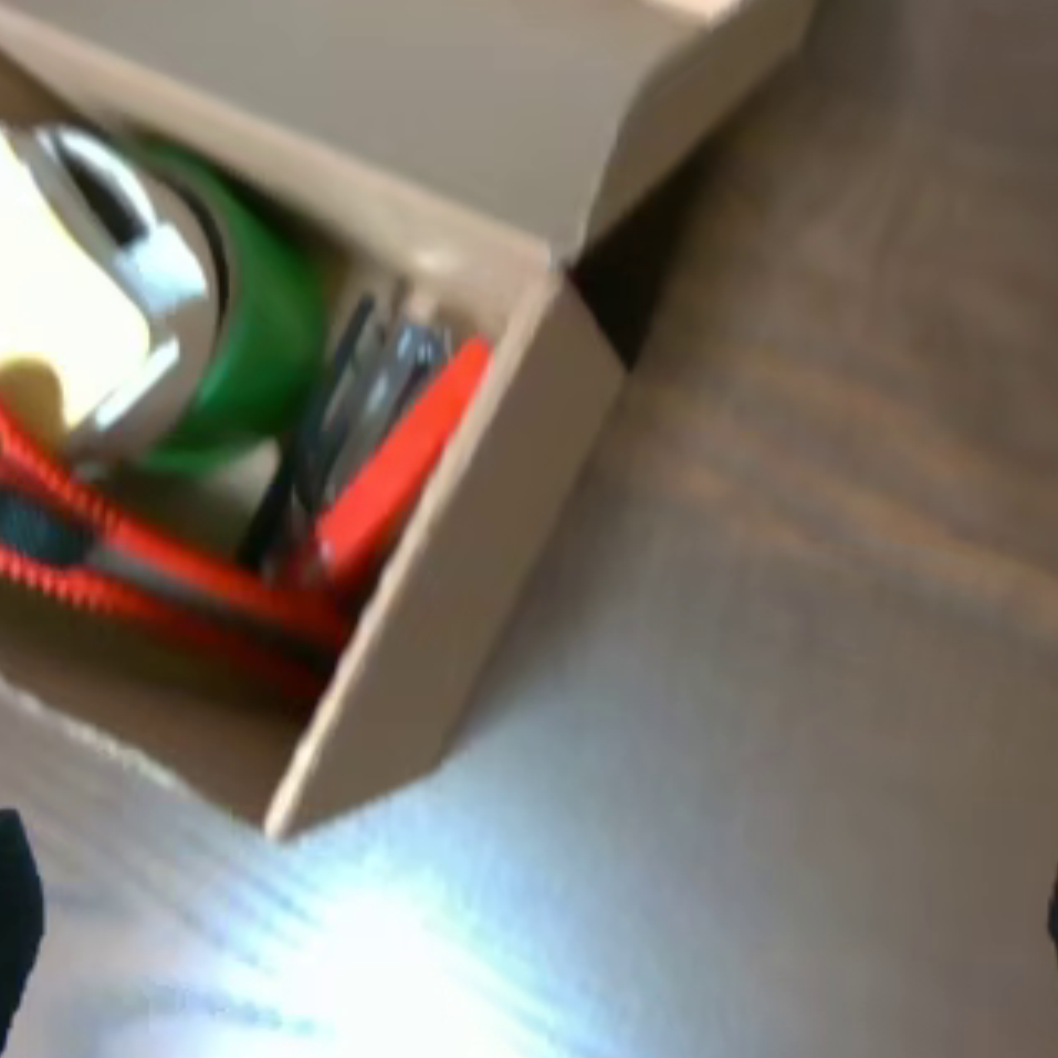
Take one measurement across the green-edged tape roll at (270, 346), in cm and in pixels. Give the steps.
True span ≈ 7.7 cm
Edge pixels: (225, 188), (234, 456)
Span in pixels = √((234 − 225)² + (456 − 188)²) = 268 px
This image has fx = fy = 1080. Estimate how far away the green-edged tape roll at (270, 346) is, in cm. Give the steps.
Distance from the camera = focal length × true span / span in pixels = 1080 × 7.7 / 268 = 31.0 cm
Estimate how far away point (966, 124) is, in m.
0.303
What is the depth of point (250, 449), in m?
0.328
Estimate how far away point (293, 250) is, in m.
0.326
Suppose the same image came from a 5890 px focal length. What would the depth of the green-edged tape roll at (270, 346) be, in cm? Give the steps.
Distance from the camera = focal length × true span / span in pixels = 5890 × 7.7 / 268 = 169.2 cm
